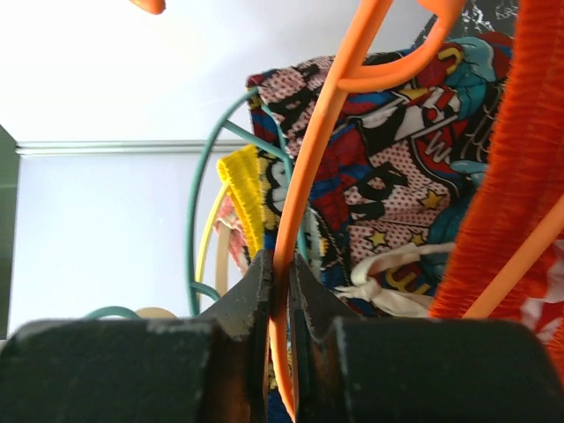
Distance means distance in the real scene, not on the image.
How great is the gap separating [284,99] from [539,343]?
0.895ft

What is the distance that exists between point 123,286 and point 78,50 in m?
0.541

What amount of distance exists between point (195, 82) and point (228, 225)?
483mm

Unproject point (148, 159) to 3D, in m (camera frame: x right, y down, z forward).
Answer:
(-0.380, -0.156, 0.953)

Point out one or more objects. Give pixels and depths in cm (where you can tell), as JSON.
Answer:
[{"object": "comic-patterned garment", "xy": [397, 168], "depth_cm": 32.1}, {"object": "teal hanger", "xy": [198, 185]}]

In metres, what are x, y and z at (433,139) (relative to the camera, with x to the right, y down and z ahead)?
(0.141, -0.072, 0.328)

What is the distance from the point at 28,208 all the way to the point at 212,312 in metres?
1.013

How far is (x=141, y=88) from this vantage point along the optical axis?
2.508ft

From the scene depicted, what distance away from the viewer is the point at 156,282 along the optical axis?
88.3 centimetres

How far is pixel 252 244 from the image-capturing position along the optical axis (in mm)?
356

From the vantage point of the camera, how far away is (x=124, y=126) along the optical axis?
889 mm

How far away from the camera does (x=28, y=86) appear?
0.712m

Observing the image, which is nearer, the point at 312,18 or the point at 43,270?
the point at 312,18

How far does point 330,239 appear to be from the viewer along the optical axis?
0.255 meters

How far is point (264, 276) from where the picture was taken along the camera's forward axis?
112 mm

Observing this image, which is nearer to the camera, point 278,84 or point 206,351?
point 206,351

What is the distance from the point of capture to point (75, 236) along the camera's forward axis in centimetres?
87.5
